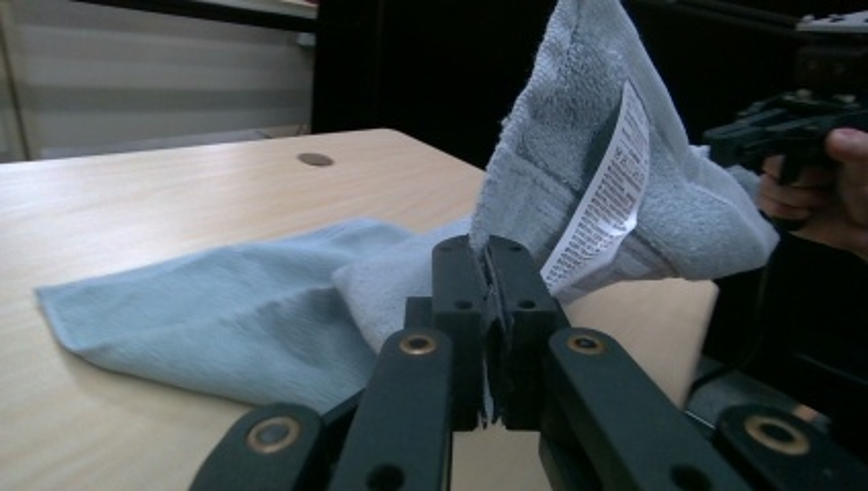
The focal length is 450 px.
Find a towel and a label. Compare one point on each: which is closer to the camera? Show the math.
Towel: at (224, 307), depth: about 33.2 cm
Label: at (602, 193), depth: about 14.3 cm
Comparison: 14.3 < 33.2
Closer: label
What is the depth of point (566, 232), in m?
0.142
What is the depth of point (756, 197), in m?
0.383
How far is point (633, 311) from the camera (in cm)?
47.1
